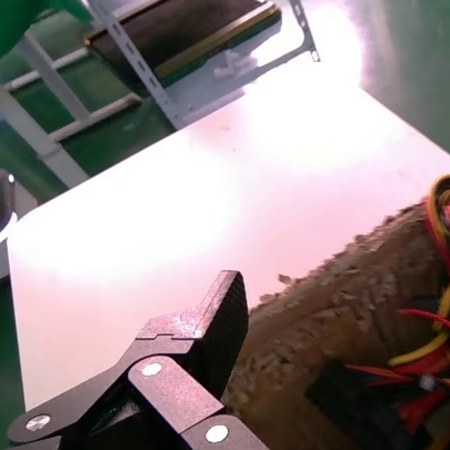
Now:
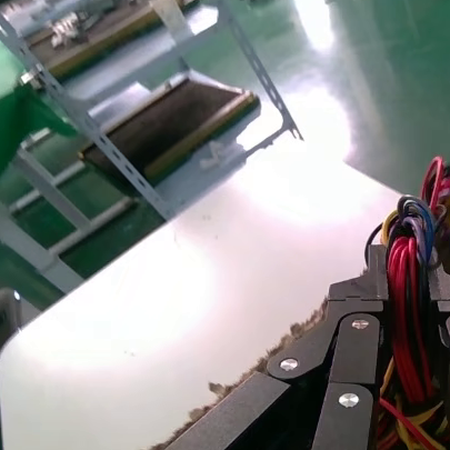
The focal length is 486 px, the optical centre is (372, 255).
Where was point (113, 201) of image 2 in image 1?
[118, 96]
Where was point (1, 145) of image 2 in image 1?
[15, 18]
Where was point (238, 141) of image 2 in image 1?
[254, 54]
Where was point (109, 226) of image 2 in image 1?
[108, 121]
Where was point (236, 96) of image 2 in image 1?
[257, 4]
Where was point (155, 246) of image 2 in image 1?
[171, 148]
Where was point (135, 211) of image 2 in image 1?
[136, 110]
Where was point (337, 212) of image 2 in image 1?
[358, 143]
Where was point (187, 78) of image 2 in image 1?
out of view
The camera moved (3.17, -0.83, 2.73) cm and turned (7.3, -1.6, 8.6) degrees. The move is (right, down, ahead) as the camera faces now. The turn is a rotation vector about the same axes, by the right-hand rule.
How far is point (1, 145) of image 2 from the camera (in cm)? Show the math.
Match in image 1: (15, 18)
Lens distortion: too large to triangulate
Depth ≈ 104.9 cm
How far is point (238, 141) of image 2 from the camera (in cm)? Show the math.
Match in image 1: (254, 54)
Lens distortion: small
With the camera's turn undone = (254, 54) rotated by (-7.3, 1.6, -8.6) degrees = (250, 142)
Disparity in x = 250 - 238 = 12 px
Pixels from centre = 250 - 372 = -122 px
Depth = (focal length * move right - pixels from centre * move ahead) / disparity = (486 * 3.17 - (-122) * 2.73) / 12 = (1540.62 - (-333.06)) / 12 = 1873.68 / 12 = 156.1 cm
